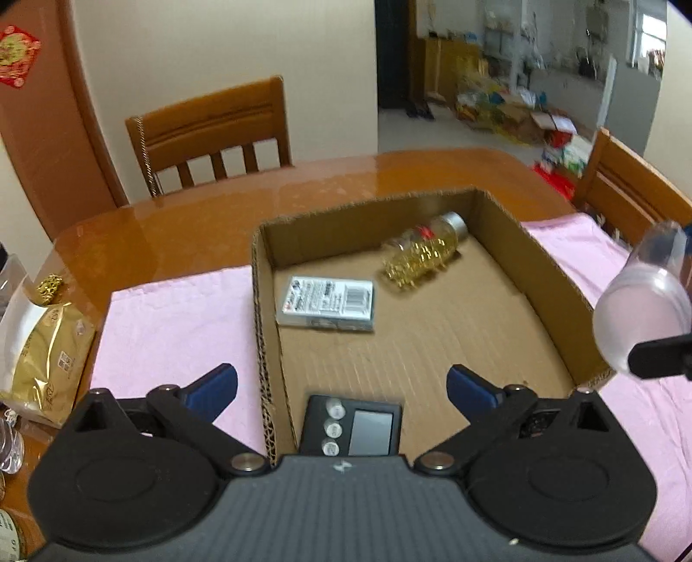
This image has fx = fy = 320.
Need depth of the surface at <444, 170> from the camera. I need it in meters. 0.515
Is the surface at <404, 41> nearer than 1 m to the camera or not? no
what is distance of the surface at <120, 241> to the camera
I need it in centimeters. 42.9
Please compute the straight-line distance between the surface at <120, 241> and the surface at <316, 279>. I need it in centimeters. 36.2
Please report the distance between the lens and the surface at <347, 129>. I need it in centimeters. 193.8
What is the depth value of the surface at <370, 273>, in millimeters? 335
